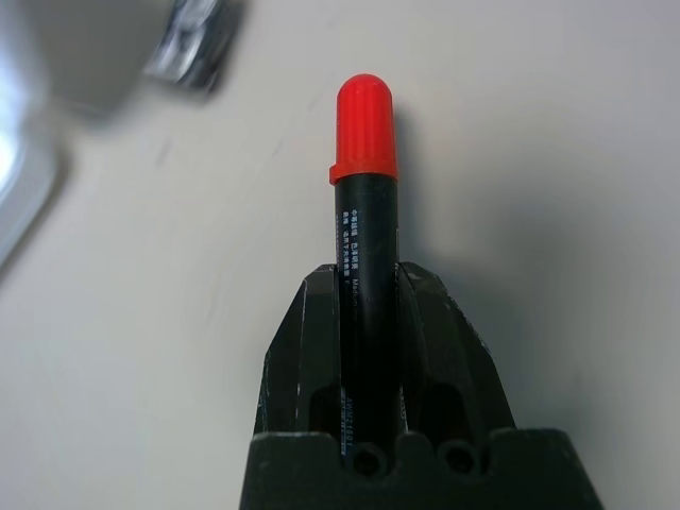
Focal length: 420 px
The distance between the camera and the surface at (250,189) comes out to 5.8in.
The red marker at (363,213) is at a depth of 4.4in.
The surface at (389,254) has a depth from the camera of 4.4in.
